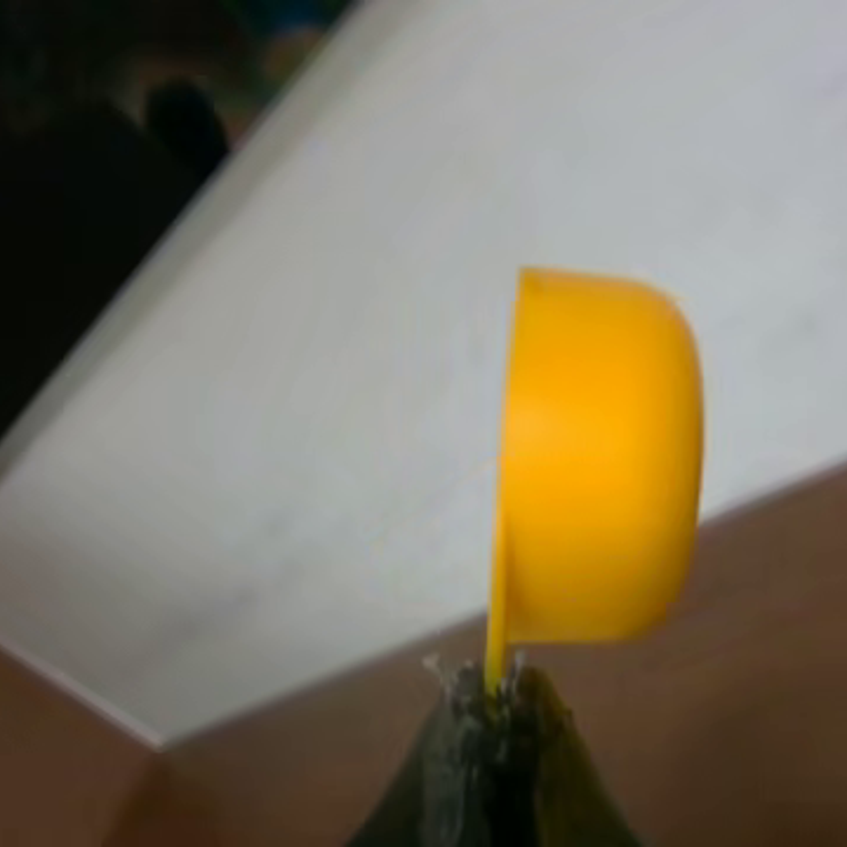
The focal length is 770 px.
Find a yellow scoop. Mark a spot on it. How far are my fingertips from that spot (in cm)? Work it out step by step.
Where the fingertips would meet: at (507, 703), depth ≈ 9.5 cm
Yellow scoop: at (601, 443), depth ≈ 9.3 cm
Forward = object depth - fingertip depth = 9.3 - 9.5 = -0.2 cm
Right of the fingertips ≈ 1.1 cm
Down from the fingertips ≈ -3.2 cm
Straight-line distance = √(forward² + right² + down²) = √((-0.2)² + 1.1² + (-3.2)²) = 3.4 cm
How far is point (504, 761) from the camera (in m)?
0.074
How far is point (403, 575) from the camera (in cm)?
66.6
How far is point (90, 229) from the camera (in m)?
1.167
